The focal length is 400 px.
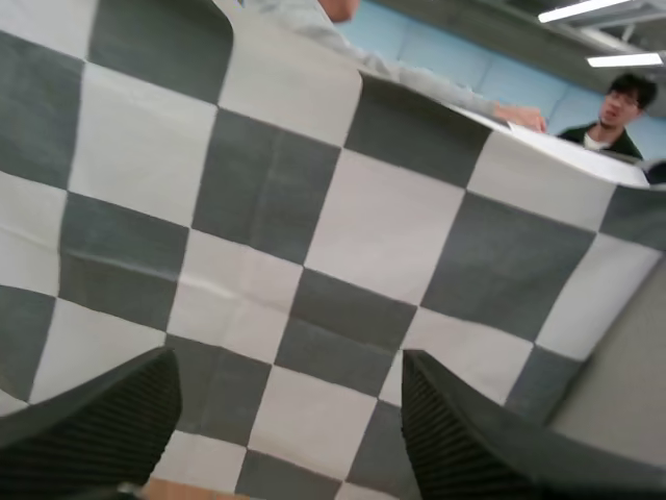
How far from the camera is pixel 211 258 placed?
0.516m

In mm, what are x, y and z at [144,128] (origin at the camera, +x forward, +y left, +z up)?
(460, 220, 144)

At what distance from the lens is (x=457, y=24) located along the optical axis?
15.370ft

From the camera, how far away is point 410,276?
507mm

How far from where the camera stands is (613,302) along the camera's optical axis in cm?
49.1

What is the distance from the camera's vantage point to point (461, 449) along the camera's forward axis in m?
0.073

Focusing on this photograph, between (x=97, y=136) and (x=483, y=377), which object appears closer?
(x=97, y=136)

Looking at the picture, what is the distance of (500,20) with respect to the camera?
4640mm

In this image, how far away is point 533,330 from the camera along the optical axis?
51.3 cm

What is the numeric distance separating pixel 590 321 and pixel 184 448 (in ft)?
1.959

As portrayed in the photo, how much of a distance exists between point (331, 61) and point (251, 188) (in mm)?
166

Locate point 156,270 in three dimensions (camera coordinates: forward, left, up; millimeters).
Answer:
(527, 234, -21)

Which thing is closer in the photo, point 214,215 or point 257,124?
point 257,124

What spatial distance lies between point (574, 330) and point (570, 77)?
5.505 metres

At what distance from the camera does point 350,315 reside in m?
0.529

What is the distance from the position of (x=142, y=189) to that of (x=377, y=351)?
36.5 cm
